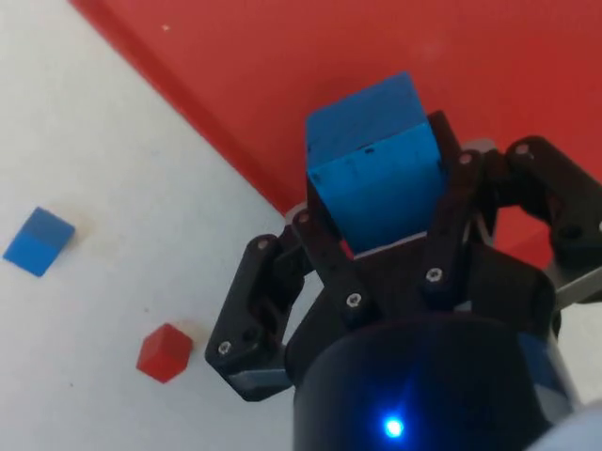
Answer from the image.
**If you stretched a string from the small red block located at (166, 349) straight to the red tray located at (511, 68), how long would it be? A rough figure will do. Reply in plain English.**
The straight-line distance between the small red block located at (166, 349) and the red tray located at (511, 68) is 31 cm.

**Can you tell whether the small red block located at (166, 349) is broader than 9 cm? Reply YES or NO.**
NO

**Could you estimate how far the red tray is from the camera? A rough figure will do. Reply in plain English.**
From where the picture was taken, the red tray is about 34 cm away.

